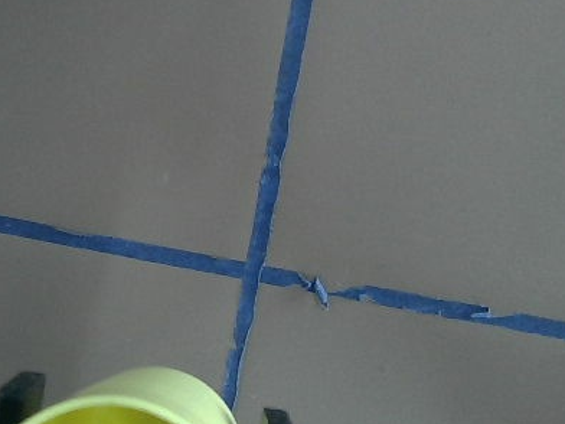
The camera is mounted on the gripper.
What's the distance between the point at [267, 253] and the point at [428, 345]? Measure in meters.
0.100 metres
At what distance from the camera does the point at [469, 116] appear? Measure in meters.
0.336 metres
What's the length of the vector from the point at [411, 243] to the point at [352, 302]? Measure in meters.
0.044 metres
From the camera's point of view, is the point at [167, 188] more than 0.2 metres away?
Yes
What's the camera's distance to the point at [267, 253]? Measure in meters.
0.354 metres
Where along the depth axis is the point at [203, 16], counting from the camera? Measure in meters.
0.322 metres
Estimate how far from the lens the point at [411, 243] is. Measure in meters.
0.353 metres
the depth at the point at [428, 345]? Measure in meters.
0.367 metres
